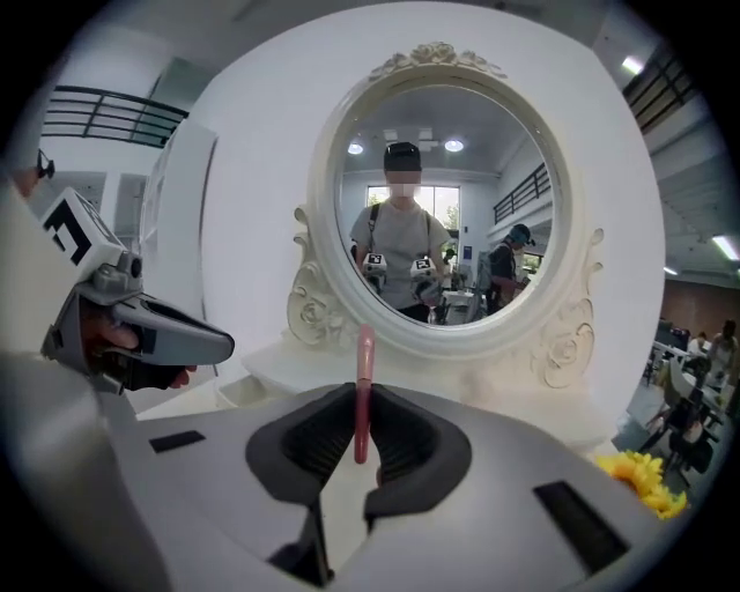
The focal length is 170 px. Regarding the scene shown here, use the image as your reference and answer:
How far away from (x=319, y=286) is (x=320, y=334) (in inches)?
4.19

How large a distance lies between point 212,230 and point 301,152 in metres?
0.703

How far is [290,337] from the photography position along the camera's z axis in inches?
15.98

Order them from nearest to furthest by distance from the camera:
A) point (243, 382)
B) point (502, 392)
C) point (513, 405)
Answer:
point (513, 405) < point (502, 392) < point (243, 382)

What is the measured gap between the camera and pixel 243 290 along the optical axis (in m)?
0.605

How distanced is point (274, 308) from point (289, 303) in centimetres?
19.6

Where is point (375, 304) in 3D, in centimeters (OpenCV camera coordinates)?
(1.7, 1.1, 32.3)

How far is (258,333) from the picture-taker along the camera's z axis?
0.602 meters

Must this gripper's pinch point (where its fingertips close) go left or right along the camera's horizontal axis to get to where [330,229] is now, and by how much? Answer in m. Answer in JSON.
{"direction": "left", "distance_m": 0.062}

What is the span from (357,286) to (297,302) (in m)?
0.154

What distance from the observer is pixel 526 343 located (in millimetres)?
234

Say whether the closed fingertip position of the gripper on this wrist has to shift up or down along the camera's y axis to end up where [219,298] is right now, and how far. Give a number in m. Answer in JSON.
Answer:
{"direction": "up", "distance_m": 0.054}

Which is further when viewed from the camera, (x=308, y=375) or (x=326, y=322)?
(x=326, y=322)

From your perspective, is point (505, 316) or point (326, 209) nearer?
point (505, 316)

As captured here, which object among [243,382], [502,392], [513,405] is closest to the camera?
[513,405]

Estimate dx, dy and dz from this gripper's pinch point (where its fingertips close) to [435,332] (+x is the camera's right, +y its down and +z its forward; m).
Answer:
(0.131, 0.007, 0.189)

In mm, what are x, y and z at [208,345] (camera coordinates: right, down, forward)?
(-130, 38, 113)

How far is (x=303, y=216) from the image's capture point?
1.109ft

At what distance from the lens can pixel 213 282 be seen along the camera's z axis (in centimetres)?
71.9

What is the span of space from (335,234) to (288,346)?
287 millimetres

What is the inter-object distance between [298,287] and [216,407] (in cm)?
29.9

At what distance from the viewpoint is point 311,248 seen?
1.147ft

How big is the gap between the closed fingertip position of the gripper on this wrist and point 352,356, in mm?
262

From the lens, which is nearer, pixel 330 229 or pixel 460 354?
pixel 460 354

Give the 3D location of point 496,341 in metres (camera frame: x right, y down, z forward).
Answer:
(0.216, 0.071, 0.246)

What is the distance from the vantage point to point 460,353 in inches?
10.54

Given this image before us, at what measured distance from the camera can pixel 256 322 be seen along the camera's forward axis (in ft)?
1.958
